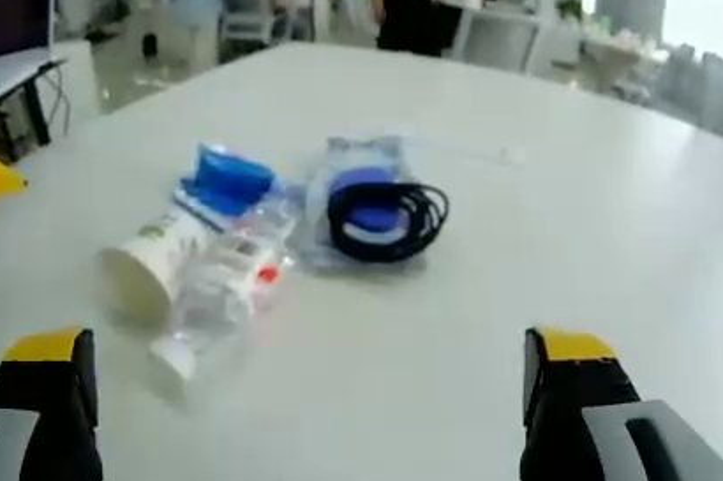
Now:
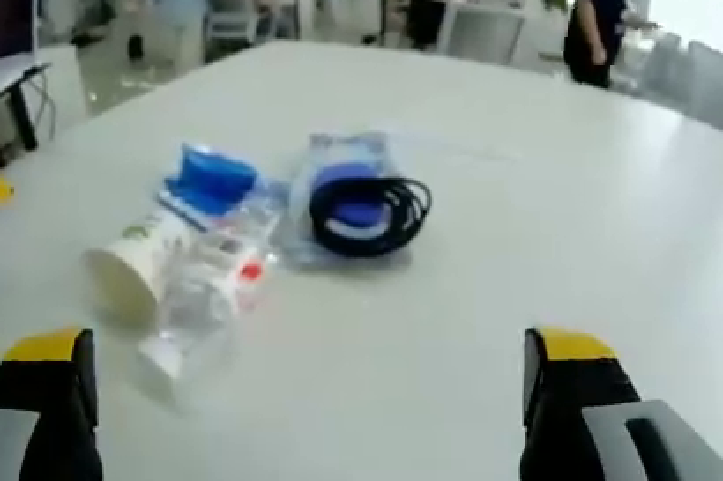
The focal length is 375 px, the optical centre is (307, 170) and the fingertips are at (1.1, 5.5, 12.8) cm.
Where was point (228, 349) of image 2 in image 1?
[241, 350]
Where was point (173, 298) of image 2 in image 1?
[188, 299]
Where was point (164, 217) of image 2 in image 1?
[180, 217]
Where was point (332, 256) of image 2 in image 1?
[348, 260]
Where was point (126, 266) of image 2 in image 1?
[140, 266]
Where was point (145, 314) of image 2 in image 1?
[159, 314]
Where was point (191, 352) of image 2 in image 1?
[204, 353]
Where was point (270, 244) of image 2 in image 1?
[287, 247]
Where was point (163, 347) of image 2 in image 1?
[176, 348]
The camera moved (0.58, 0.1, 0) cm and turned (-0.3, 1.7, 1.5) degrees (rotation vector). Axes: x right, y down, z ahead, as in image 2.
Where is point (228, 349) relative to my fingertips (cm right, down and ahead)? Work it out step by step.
In image 1: (241, 350)
Lens distortion: too large to triangulate
Estimated depth ≈ 24.2 cm
Right of the camera ≈ -5.6 cm
Down from the camera ≈ 12.9 cm
From the fingertips = (right, down, depth) − fingertips = (-5.6, 12.9, 24.2) − (1.1, 5.5, 12.8) = (-6.7, 7.4, 11.4) cm
Between the fingers? no
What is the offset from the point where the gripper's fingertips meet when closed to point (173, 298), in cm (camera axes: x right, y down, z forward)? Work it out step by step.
In image 1: (188, 299)
Lens distortion: too large to triangulate
Estimated depth ≈ 23.7 cm
Right of the camera ≈ -9.2 cm
Down from the camera ≈ 8.9 cm
From the fingertips = (right, down, depth) − fingertips = (-9.2, 8.9, 23.7) − (1.1, 5.5, 12.8) = (-10.3, 3.4, 10.9) cm
Between the fingers? no
